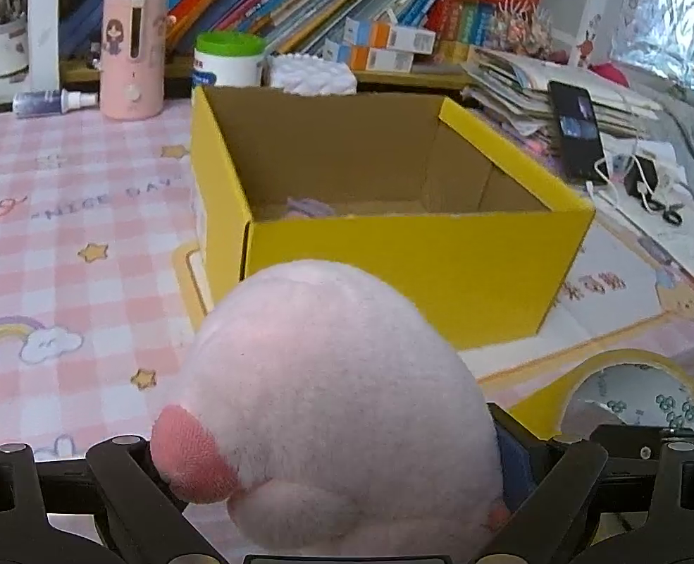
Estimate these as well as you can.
Along the camera's viewing axis, the point at (386, 365) is 0.109 m out.
In this image, the depth of the point at (63, 100) is roughly 0.587 m.
Between the point at (343, 164) and the point at (598, 94), the one lying at greater depth is the point at (598, 94).
